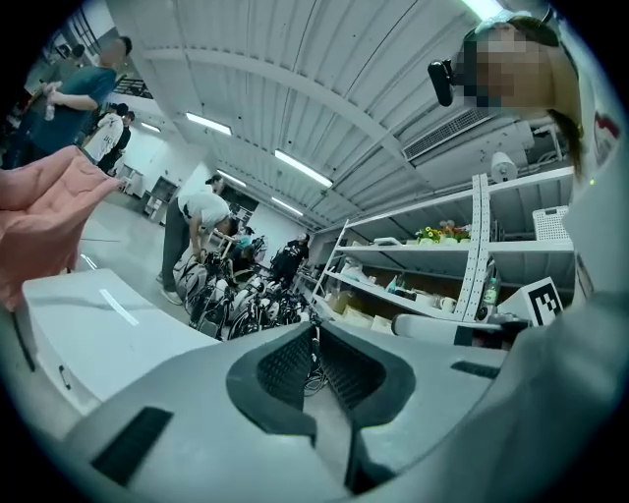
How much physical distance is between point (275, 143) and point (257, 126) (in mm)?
487

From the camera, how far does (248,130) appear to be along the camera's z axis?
2.27 metres

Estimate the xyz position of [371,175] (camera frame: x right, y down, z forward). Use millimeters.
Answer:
(933, -1308, 2299)

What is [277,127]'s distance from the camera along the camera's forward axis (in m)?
2.04

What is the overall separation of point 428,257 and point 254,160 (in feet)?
13.25

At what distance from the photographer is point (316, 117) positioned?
165.5cm

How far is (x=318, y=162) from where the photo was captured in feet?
8.48

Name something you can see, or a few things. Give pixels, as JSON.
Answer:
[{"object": "sofa", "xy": [44, 211]}, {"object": "table", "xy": [89, 335]}]

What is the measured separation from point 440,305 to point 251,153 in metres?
4.17

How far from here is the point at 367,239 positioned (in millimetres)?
2437

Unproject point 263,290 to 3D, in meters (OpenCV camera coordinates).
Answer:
(-0.599, 0.443, 1.615)

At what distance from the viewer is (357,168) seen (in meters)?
2.29

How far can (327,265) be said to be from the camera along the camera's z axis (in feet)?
7.51

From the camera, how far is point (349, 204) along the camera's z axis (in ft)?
11.35

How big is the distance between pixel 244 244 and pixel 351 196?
2.60 metres

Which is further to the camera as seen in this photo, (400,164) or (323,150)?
(323,150)

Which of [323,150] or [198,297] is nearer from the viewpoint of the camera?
[198,297]

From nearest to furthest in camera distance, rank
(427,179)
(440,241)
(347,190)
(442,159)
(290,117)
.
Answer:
(440,241), (442,159), (427,179), (290,117), (347,190)
